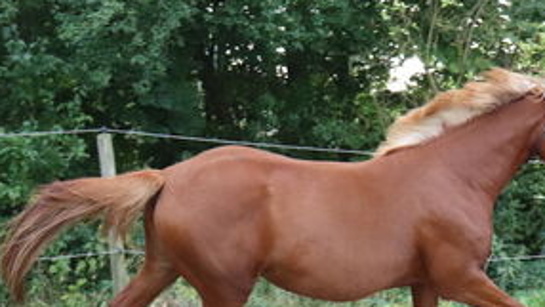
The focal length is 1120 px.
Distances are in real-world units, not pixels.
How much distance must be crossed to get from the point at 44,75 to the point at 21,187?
55.3 inches

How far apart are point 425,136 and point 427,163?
0.66 feet

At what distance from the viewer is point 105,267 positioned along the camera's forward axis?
410 inches

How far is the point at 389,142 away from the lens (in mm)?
6364

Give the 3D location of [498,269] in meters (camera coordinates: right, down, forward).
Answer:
(2.29, 1.18, 11.19)

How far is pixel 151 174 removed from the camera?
606cm

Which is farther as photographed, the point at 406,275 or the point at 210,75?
the point at 210,75

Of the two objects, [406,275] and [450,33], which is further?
[450,33]

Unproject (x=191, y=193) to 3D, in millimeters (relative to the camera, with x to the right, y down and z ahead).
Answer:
(-418, 209, 5919)

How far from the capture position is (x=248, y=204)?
5.89m

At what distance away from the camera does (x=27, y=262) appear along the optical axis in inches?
243

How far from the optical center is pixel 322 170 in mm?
6046

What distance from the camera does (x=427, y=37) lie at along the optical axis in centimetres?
1186

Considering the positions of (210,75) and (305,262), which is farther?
(210,75)

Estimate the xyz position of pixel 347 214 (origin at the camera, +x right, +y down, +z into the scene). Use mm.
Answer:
(399, 324, 5936)

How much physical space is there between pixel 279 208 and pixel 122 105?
21.8 feet

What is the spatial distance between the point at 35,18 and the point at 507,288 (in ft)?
18.8

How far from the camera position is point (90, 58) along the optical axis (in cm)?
1115

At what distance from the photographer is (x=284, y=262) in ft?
19.3

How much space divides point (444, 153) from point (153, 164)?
23.5 ft

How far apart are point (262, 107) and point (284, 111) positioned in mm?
315
